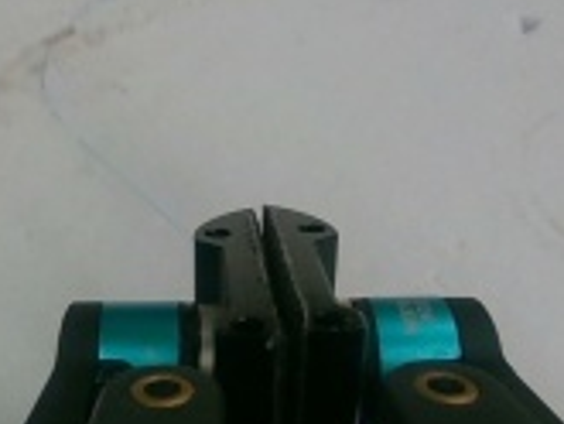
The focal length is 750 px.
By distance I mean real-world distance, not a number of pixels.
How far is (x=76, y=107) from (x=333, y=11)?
78mm

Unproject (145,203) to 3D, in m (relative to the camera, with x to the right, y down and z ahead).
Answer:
(-0.033, -0.002, 0.174)

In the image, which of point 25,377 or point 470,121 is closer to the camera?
point 25,377

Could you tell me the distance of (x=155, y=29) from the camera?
210 mm

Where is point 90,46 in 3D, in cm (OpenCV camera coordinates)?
(-5.3, -4.5, 20.4)

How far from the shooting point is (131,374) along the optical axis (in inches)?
2.93

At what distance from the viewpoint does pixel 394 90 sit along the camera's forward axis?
201mm

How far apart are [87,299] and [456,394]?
0.10 meters

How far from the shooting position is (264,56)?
0.675ft

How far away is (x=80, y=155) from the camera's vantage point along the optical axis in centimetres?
18.1

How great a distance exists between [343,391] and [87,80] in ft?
0.45

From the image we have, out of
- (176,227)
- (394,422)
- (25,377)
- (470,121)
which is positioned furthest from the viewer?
(470,121)

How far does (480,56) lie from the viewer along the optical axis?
0.21m

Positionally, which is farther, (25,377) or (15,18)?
(15,18)

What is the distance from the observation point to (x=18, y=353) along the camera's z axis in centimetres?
14.9

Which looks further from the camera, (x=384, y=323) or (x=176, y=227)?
(x=176, y=227)

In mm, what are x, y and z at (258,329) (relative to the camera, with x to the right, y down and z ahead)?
(-3, 14, 86)

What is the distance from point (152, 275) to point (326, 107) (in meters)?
0.07

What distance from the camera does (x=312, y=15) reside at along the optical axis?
21.7 centimetres

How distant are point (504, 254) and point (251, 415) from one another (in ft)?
0.34

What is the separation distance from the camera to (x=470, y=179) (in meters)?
0.18

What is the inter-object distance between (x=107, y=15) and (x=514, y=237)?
0.12 meters

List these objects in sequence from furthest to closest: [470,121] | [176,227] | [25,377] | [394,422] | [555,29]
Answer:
1. [555,29]
2. [470,121]
3. [176,227]
4. [25,377]
5. [394,422]
